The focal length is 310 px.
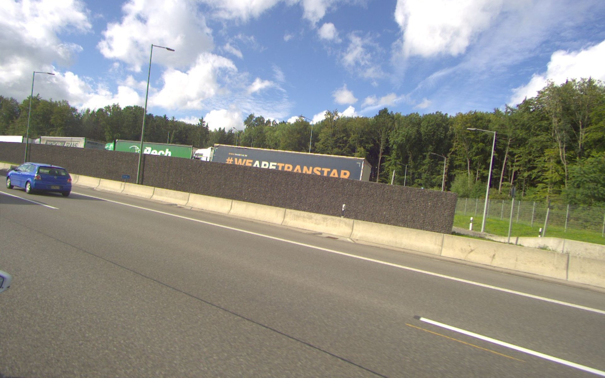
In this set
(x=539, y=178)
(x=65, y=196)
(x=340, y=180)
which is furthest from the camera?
(x=539, y=178)

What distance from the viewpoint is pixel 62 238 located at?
6.42 metres

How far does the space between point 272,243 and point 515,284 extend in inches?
258

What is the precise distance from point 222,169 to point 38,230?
55.0 feet

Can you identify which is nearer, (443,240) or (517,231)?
(443,240)

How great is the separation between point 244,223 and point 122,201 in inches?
308

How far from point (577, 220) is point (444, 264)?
110ft

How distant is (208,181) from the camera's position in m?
24.0

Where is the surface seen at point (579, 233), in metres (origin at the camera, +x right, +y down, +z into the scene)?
(24.83, 3.11, 28.03)

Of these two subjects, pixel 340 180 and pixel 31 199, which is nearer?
pixel 31 199

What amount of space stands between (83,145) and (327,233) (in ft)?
134

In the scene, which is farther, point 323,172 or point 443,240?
point 323,172

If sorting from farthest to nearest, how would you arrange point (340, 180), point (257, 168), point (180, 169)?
1. point (180, 169)
2. point (257, 168)
3. point (340, 180)

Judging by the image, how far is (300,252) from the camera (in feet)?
27.7

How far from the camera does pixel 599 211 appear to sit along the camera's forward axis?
32.0 meters

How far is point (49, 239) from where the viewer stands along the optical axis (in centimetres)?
620

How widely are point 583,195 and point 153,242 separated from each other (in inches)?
1726

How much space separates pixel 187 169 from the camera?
24905mm

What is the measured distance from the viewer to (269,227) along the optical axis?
13.5m

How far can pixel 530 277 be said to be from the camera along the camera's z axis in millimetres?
9243

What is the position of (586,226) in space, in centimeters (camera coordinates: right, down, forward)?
(2913, 288, 3202)

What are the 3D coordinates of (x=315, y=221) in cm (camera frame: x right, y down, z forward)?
(51, 104, 1398)

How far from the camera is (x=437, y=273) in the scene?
814 cm
